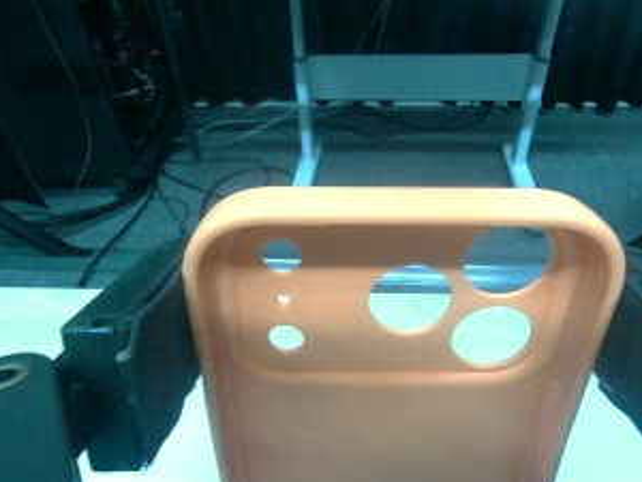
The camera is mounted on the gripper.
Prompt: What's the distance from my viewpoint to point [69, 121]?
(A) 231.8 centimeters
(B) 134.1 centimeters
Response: B

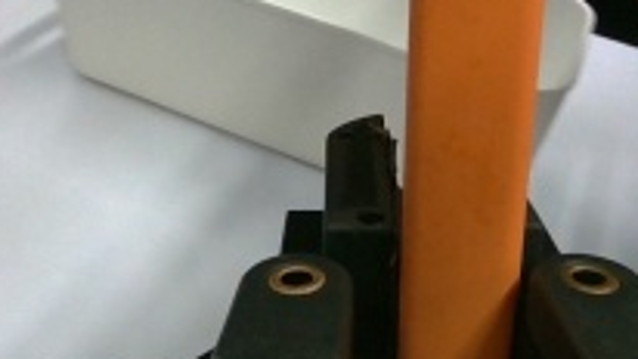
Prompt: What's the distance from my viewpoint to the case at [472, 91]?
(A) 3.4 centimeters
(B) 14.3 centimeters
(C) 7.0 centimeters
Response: C

